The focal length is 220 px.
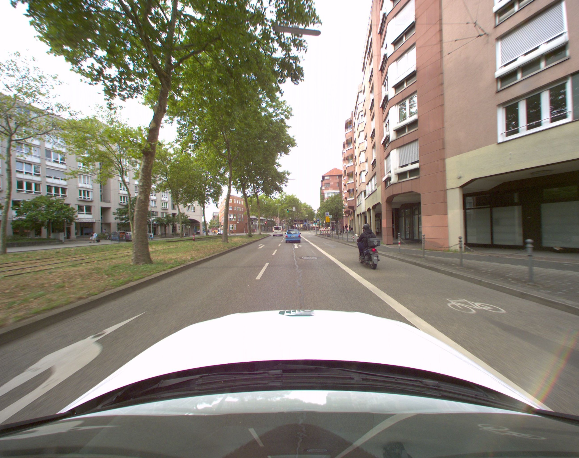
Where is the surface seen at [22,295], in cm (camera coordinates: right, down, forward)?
(-566, 141, 452)

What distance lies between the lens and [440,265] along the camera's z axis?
7.67m

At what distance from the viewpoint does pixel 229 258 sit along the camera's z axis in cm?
1088

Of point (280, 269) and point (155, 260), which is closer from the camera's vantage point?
point (280, 269)

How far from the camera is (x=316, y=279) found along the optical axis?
6361mm

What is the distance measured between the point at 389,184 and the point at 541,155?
7.38 meters

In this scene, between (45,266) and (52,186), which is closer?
(45,266)

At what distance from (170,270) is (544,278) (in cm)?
1054

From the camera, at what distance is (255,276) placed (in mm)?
6770

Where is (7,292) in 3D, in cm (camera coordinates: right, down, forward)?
(-648, 144, 490)

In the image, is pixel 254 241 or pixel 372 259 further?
pixel 254 241

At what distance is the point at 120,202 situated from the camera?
148ft

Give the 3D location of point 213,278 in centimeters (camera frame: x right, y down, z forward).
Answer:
(-245, 152, 664)

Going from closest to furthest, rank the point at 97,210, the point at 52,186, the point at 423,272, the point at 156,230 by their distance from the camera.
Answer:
the point at 423,272, the point at 52,186, the point at 97,210, the point at 156,230

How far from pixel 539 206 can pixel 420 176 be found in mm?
5019

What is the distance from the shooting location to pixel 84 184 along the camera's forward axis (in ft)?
127

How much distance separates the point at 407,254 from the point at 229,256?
9056 millimetres

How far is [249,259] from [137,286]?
5078mm

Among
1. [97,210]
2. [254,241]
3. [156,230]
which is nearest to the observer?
[254,241]

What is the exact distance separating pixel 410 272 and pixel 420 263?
5.37 feet

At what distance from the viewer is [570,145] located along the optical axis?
728 cm

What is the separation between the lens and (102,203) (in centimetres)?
4194

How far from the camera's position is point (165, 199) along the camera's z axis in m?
57.3
